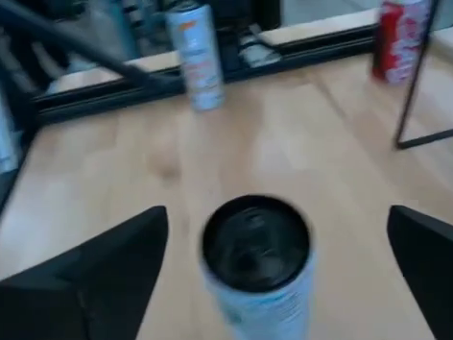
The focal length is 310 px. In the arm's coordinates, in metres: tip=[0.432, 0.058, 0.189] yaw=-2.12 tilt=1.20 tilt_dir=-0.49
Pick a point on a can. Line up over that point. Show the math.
Can: pixel (256, 247)
Where the gripper would land: (288, 292)
Offset right in the picture ≈ -0.014 m
Offset up in the picture ≈ 0.022 m
Picture right, in the arm's axes = (cos(yaw), sin(yaw)) = (cos(-2.12), sin(-2.12)) = (-0.522, -0.853)
Picture up, in the arm's axes = (-sin(yaw), cos(yaw)) = (0.853, -0.522)
Move = offset right × picture right + offset up × picture up = -0.014 × (-0.522, -0.853) + 0.022 × (0.853, -0.522) = (0.026, 0.000) m
New position = tip + move = (0.432, 0.058) + (0.026, 0.000) = (0.458, 0.058) m
Distance to move = √(0.026² + 0.000²) = 0.026 m
Already lined up (within 0.02 m)? 0.026 ≥ 0.02, so no
